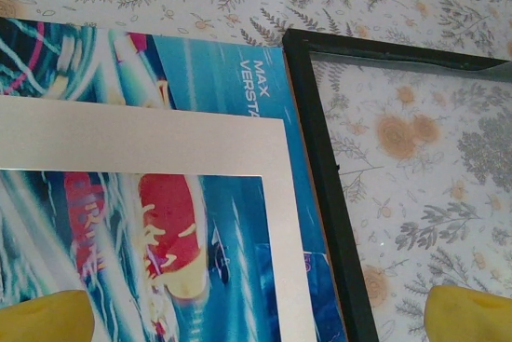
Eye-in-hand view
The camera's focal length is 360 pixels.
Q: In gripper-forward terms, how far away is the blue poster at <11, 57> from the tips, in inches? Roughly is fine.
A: Still 7 in.
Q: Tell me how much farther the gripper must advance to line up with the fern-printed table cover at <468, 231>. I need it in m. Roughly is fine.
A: 0.20 m.
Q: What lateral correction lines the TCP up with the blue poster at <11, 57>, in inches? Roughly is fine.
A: 6 in to the left to line up with the blue poster at <11, 57>.
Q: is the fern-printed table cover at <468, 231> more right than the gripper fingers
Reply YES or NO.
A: YES
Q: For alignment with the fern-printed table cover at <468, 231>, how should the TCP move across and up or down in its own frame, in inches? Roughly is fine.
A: The sideways and vertical offset from the gripper's axis to the fern-printed table cover at <468, 231> is 8 in to the right and 5 in down.
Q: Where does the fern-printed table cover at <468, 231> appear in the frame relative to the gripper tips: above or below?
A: The fern-printed table cover at <468, 231> appears above the gripper tips in the frame.
